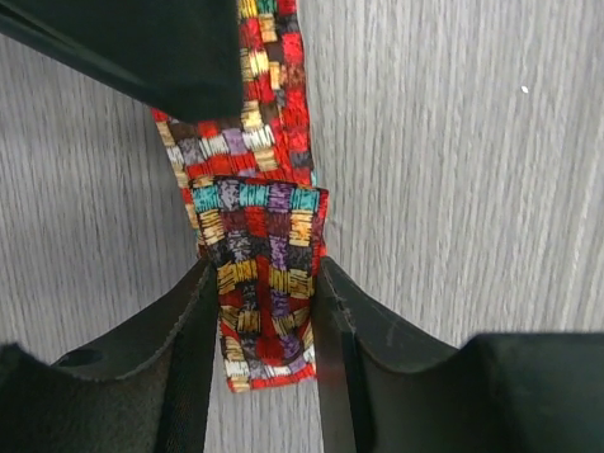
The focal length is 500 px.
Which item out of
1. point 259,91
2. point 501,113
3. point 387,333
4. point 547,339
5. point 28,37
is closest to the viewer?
point 547,339

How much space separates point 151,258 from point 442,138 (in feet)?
0.334

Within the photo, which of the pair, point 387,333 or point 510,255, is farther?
point 510,255

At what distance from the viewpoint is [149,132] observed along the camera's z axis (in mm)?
148

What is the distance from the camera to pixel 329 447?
105 millimetres

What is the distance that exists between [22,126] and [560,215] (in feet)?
0.579

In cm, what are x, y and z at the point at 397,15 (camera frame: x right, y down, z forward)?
(2.8, -6.2, 14.5)

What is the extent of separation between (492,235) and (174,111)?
126 mm

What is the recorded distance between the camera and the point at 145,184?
15.4 cm

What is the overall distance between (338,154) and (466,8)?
2.25 inches

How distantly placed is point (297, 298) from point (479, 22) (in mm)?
98

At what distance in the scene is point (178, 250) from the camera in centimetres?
16.3

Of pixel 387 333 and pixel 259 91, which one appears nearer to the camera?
pixel 387 333

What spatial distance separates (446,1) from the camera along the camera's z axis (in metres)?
0.145

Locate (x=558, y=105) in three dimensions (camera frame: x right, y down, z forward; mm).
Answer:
(82, -39, 160)

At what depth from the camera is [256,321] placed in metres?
0.142

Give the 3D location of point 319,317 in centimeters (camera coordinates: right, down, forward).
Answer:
(0.4, 2.1, 11.8)

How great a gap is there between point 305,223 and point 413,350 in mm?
51

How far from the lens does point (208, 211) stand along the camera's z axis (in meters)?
0.128

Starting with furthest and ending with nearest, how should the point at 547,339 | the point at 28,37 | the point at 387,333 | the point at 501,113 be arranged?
the point at 501,113
the point at 387,333
the point at 28,37
the point at 547,339

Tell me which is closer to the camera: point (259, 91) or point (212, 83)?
point (212, 83)

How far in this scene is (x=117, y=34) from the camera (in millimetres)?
71

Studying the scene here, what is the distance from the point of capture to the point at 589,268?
18.2cm
